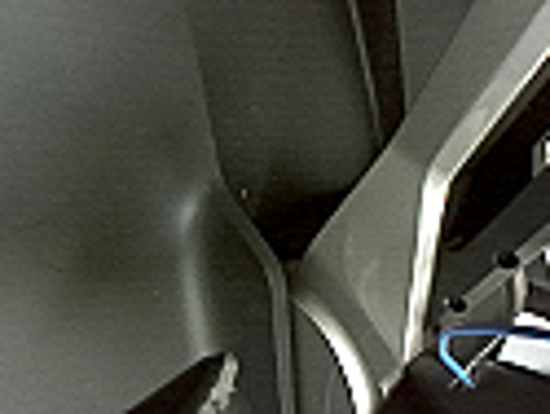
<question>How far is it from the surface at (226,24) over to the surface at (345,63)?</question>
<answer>4.6 in</answer>
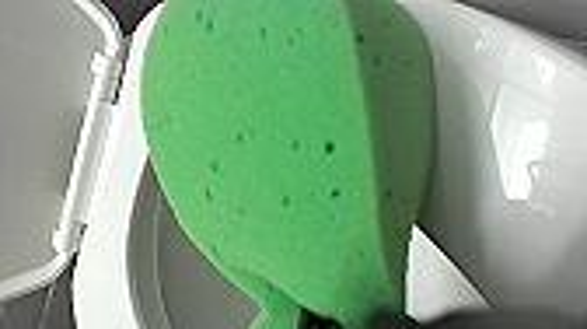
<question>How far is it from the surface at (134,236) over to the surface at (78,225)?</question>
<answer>2.9 in</answer>
